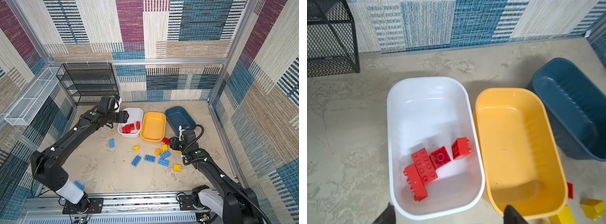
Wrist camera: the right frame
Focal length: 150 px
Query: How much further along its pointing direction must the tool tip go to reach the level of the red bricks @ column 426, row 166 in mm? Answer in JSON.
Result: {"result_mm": 171}
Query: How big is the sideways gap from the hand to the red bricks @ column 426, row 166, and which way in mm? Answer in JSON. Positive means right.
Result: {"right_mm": -42}
